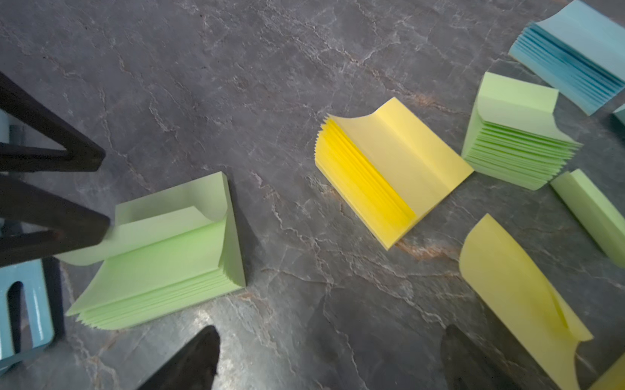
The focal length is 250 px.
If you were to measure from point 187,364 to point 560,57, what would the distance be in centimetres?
28.3

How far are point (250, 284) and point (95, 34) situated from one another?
0.945 ft

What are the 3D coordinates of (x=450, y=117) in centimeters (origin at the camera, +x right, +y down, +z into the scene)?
(10.7, -5.6, 19.1)

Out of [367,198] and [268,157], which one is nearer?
[367,198]

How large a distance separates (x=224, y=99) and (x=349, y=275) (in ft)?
0.551

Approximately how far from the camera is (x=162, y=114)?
0.221 m

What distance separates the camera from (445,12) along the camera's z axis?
22.9cm

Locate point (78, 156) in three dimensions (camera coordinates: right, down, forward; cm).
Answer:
(-13.6, -2.1, 15.7)

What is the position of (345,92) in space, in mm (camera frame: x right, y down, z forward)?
(28, -79, 209)

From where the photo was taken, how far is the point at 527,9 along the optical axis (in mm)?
221

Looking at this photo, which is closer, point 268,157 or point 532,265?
point 532,265

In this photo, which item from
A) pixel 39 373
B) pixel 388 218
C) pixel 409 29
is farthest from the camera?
pixel 409 29

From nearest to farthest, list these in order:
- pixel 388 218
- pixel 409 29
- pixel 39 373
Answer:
pixel 388 218, pixel 39 373, pixel 409 29

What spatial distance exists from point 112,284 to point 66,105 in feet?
0.620

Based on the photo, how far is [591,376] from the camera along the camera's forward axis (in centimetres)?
12.4

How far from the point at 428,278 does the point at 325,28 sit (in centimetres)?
21.9

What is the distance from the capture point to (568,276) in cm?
14.2

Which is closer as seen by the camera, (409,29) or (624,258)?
(624,258)

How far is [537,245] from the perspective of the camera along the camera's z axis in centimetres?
15.1

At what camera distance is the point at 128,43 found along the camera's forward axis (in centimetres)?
25.8

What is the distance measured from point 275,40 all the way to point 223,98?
0.072 metres

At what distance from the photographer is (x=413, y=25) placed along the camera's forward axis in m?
0.227

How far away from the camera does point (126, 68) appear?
246 millimetres
